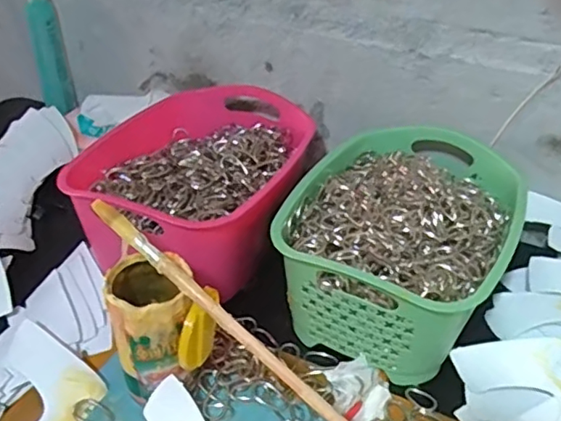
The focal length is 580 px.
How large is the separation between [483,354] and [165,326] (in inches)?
10.97

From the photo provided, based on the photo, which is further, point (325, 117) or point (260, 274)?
point (325, 117)

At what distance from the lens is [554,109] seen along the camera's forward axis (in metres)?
0.590

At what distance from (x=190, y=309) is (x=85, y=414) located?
13.8cm

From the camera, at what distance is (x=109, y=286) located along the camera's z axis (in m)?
0.439

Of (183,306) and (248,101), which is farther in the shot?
(248,101)

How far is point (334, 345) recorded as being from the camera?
51.8 cm

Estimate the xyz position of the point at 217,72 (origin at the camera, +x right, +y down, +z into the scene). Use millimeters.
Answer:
(-82, -180, 757)

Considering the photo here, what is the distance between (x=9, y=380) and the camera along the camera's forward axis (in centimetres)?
50.1

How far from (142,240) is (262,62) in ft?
1.189

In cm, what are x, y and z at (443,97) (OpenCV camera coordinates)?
(18.2, -12.6, 63.8)

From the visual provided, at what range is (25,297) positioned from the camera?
586mm

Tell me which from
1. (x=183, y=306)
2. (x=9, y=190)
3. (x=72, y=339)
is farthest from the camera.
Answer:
(x=9, y=190)

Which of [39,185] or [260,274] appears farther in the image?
[39,185]

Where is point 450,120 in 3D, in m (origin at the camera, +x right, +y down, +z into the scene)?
(0.192, -0.101, 0.645)

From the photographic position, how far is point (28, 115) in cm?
78.5

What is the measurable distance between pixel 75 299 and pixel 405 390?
330 mm

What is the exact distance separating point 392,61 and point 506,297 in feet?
0.932

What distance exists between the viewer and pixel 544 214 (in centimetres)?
64.0

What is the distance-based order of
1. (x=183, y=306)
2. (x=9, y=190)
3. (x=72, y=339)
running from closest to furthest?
(x=183, y=306) < (x=72, y=339) < (x=9, y=190)

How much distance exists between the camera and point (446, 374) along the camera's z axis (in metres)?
0.521

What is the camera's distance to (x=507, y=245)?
1.614 ft

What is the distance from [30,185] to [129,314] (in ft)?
1.191
